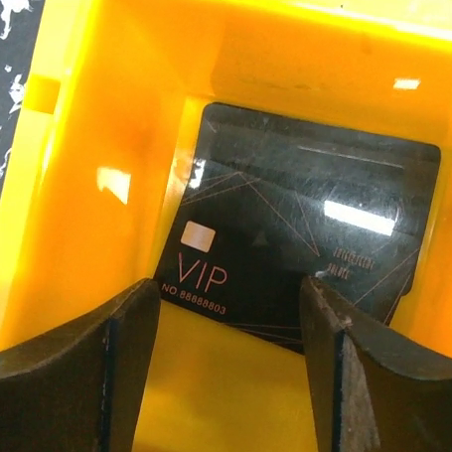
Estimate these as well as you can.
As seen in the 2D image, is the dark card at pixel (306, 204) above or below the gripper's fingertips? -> The dark card at pixel (306, 204) appears above the gripper's fingertips in the 2D image.
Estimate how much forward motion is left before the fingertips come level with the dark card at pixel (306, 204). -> 0.9 inches forward.
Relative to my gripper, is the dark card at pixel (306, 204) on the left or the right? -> My answer: right.
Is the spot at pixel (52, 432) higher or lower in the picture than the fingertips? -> In the picture, the spot at pixel (52, 432) appears lower than the fingertips.
